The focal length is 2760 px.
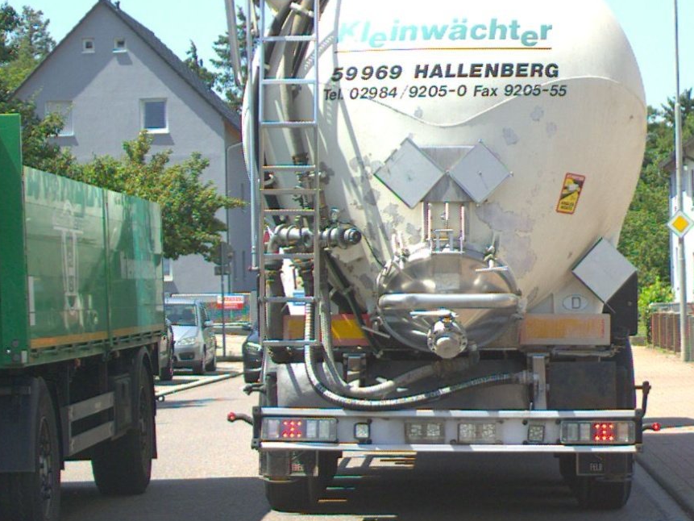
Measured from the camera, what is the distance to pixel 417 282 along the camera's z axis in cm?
1624

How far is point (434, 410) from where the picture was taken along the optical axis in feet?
52.9

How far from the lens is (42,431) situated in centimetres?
1590

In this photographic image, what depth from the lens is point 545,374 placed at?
1638 cm

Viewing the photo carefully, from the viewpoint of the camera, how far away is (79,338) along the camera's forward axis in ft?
52.9

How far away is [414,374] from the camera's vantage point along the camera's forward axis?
16.9m

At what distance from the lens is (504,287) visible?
16.2 m

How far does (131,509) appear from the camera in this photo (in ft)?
63.7

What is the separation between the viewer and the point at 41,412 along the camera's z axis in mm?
16033
